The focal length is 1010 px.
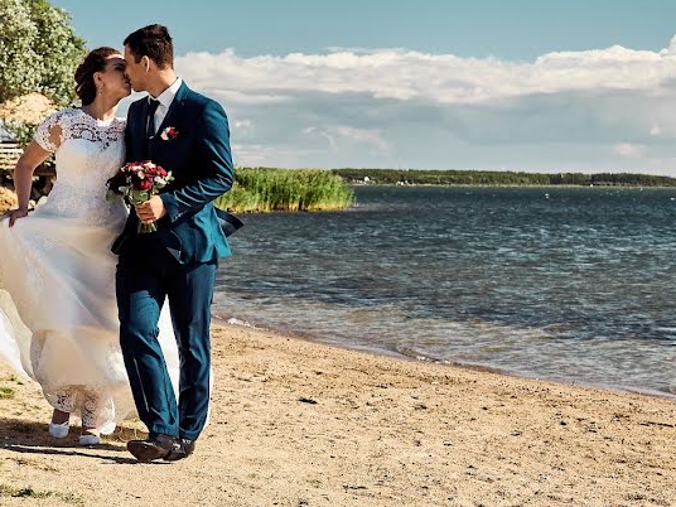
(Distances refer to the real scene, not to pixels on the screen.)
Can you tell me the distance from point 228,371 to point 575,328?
870 centimetres

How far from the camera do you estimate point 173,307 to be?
643cm

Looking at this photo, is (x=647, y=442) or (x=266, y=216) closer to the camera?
(x=647, y=442)

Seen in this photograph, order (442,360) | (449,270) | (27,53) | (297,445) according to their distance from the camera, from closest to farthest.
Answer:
(297,445)
(442,360)
(449,270)
(27,53)

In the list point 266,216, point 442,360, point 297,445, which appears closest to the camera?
point 297,445

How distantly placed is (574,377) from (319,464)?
23.5 feet

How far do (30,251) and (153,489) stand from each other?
177 cm

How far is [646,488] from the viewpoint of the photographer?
23.3 feet

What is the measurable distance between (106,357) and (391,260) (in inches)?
1001

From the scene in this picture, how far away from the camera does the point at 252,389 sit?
1000cm

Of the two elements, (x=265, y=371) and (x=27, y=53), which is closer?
(x=265, y=371)

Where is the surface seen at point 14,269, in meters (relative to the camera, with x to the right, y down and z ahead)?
(-2.14, 0.10, 6.63)

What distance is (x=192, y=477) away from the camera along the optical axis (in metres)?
6.30

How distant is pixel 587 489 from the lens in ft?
22.6

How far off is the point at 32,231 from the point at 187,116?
1.32m

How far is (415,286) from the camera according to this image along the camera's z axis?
944 inches

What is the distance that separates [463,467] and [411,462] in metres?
0.37

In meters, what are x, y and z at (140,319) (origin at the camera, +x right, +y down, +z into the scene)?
(-1.22, 0.41, 6.26)

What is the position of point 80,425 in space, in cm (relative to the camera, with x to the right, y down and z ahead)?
(-187, 125, 730)

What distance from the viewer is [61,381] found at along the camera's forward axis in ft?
21.9

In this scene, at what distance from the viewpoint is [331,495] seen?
6.25 metres

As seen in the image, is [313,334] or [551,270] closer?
[313,334]

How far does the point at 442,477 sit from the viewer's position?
6906 millimetres
